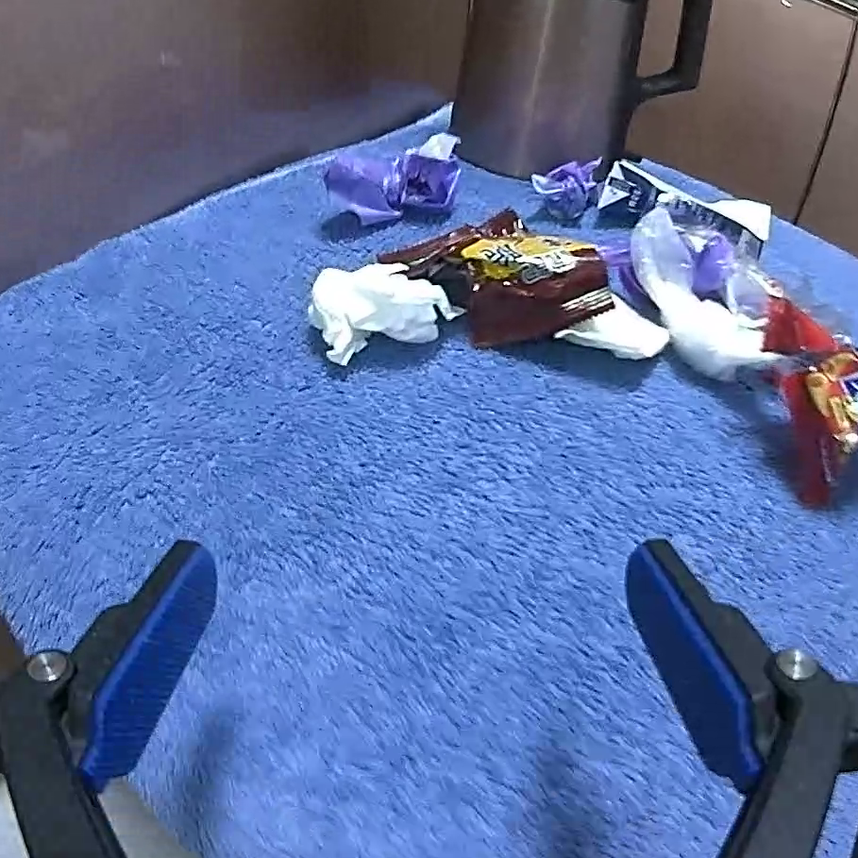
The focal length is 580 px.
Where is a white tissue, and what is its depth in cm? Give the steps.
Position in the image: (370, 300)
Edges: (311, 323), (440, 288)
Apparent size = √((440 − 311)² + (323 − 288)²) = 134 px
Real size ≈ 6.1 cm
Depth = focal length × real size / apparent size = 580 × 6.1 / 134 = 26.4 cm
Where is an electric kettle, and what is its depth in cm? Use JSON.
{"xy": [548, 87], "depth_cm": 39.5}
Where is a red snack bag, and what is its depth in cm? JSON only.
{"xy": [847, 394], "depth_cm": 19.6}
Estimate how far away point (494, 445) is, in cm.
22.9
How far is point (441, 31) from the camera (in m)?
0.513
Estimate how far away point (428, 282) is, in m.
0.272
